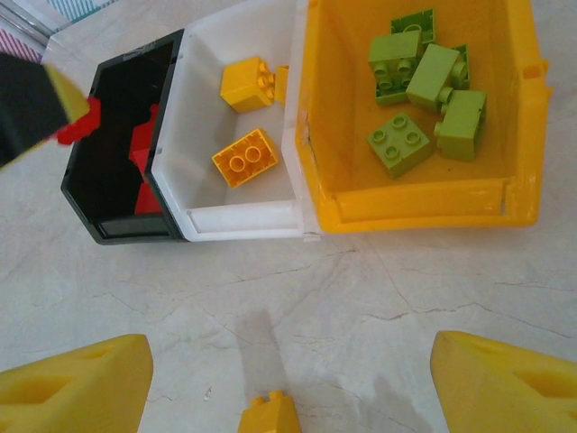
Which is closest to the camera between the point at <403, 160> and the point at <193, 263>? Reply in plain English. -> I'd say the point at <403, 160>.
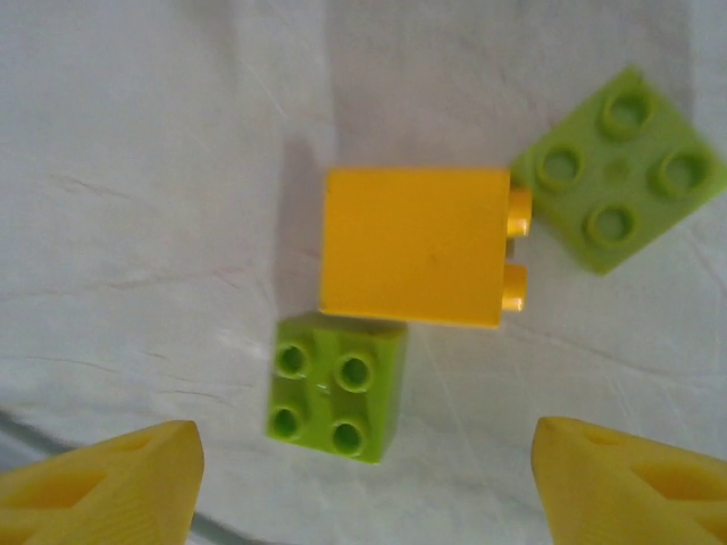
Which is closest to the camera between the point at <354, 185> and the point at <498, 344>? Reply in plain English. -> I'd say the point at <354, 185>.
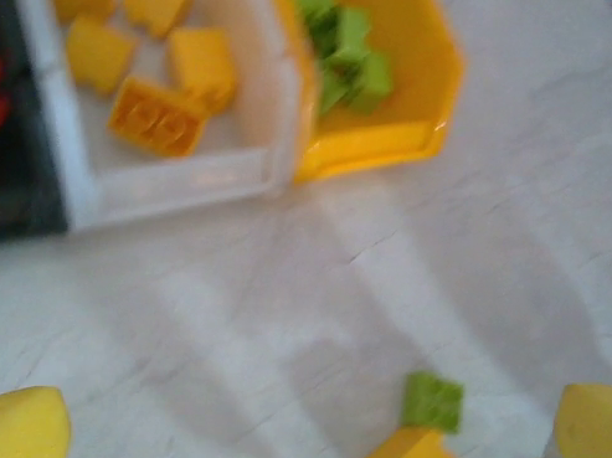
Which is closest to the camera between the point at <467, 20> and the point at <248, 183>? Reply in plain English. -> I'd say the point at <248, 183>.
